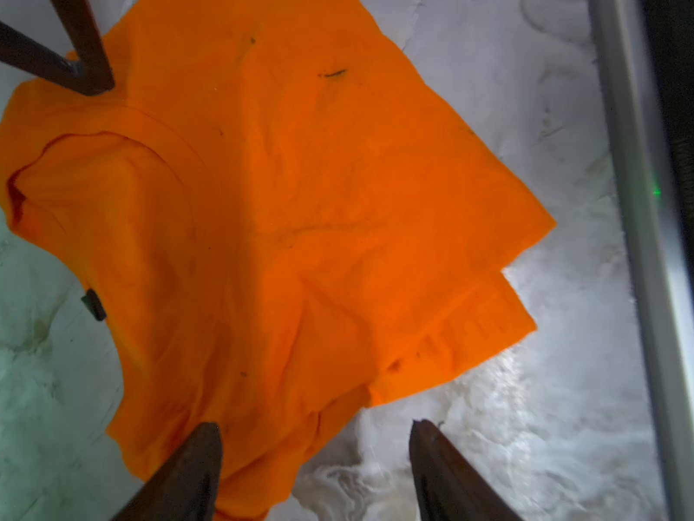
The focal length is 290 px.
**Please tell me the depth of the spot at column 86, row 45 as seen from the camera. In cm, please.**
10.0 centimetres

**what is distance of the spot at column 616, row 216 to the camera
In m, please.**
0.149 metres

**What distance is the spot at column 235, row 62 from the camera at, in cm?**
15.1 centimetres

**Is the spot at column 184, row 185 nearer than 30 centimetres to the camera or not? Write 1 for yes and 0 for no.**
1

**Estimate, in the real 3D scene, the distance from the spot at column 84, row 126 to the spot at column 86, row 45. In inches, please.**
2.5 inches

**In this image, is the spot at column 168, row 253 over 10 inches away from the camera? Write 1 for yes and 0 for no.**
0

